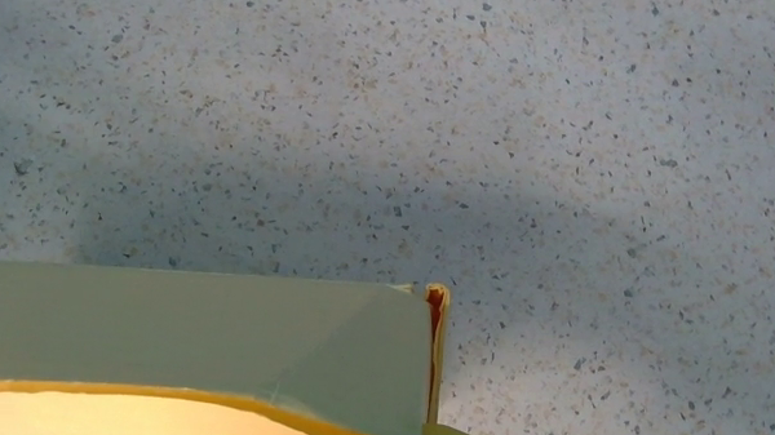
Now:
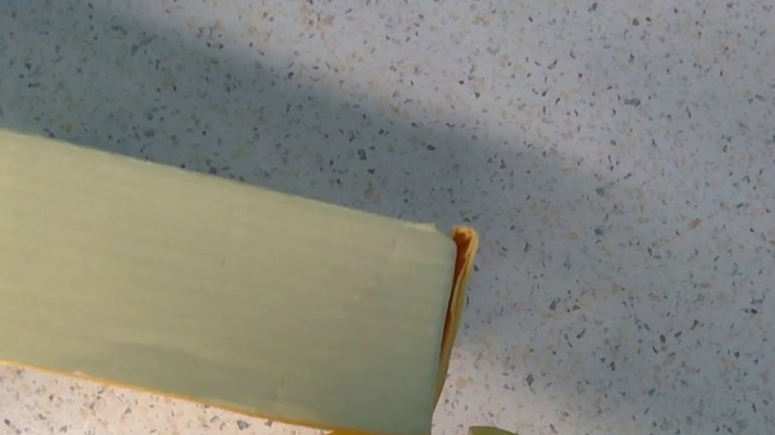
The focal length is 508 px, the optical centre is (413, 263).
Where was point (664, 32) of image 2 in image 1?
[705, 94]
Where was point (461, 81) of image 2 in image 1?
[496, 142]
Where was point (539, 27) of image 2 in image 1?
[575, 89]
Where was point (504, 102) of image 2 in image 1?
[537, 162]
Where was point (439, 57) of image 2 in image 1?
[476, 118]
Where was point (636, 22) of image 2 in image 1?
[675, 83]
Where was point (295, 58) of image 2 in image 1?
[339, 120]
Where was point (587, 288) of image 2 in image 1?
[613, 350]
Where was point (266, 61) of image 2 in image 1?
[313, 122]
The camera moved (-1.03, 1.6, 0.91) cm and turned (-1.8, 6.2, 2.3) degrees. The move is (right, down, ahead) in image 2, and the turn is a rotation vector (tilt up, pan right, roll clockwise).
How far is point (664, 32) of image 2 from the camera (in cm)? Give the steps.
Match in image 1: (705, 94)
Lens distortion: small
Corrected for the turn = (705, 94) rotated by (1.8, -6.2, -2.3) degrees = (632, 75)
Shift in y = 75 - 32 = 43 px
Pixels from centre = 75 - 263 = -188 px
Depth = (focal length · move down - pixels from centre · move ahead) / shift = (508 · 1.6 - (-188) · 0.91) / 43 = (812.8 - (-171.08)) / 43 = 983.88 / 43 = 22.9 cm
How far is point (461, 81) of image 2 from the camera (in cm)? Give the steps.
Match in image 1: (496, 142)
Lens distortion: small
Corrected for the turn = (496, 142) rotated by (1.8, -6.2, -2.3) degrees = (436, 124)
Shift in y = 124 - 81 = 43 px
Pixels from centre = 124 - 263 = -139 px
Depth = (focal length · move down - pixels from centre · move ahead) / shift = (508 · 1.6 - (-139) · 0.91) / 43 = (812.8 - (-126.49)) / 43 = 939.29 / 43 = 21.8 cm
